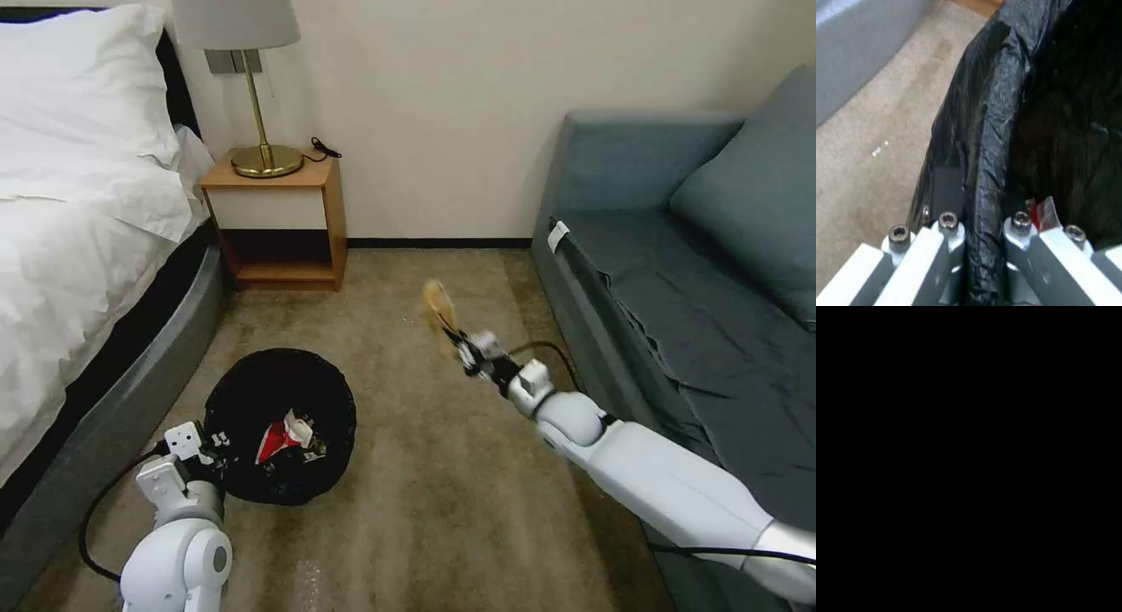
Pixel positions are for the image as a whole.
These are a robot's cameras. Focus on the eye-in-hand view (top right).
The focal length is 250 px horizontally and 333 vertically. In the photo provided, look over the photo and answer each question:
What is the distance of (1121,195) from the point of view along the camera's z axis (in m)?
0.243

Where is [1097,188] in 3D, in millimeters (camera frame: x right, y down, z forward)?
(128, 27, 256)

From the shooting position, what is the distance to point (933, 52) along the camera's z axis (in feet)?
2.359

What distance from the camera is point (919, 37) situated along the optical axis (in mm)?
736

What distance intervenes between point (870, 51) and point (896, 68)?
0.326 feet

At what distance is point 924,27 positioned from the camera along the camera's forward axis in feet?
2.521

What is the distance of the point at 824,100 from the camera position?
480 millimetres

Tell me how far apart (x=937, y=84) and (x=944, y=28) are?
0.214 metres

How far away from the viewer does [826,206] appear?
0.421 meters

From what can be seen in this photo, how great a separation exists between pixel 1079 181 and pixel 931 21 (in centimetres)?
67.5

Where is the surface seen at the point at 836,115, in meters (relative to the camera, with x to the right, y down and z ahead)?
(-0.298, -0.064, 0.524)

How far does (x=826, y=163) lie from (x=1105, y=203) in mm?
471

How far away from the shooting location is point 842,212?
0.423 m

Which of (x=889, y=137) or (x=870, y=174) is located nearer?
(x=870, y=174)

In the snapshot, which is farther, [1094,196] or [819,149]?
[819,149]

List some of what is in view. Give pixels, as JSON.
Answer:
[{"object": "black liner", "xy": [986, 148]}]

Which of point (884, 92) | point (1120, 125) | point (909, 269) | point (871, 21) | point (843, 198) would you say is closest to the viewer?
point (909, 269)

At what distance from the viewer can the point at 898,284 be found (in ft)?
0.225
